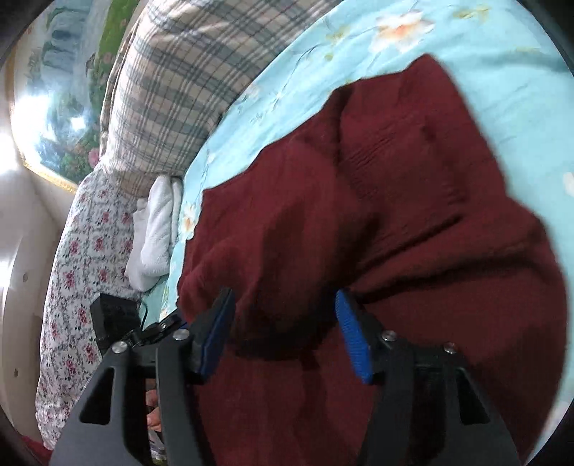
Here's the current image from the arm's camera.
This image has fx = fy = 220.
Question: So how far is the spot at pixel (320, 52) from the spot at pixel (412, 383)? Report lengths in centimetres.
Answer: Roughly 39.7 centimetres in a straight line.

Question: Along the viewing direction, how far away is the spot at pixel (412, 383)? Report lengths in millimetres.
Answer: Maybe 48 millimetres.

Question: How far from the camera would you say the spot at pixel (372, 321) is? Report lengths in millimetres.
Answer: The spot at pixel (372, 321) sits about 83 millimetres away.

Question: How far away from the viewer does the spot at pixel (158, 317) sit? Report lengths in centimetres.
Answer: The camera is 51.6 centimetres from the spot at pixel (158, 317).

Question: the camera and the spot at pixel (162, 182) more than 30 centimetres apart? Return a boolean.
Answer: True

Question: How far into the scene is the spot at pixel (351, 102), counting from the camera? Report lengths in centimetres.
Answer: Looks like 18.7 centimetres.

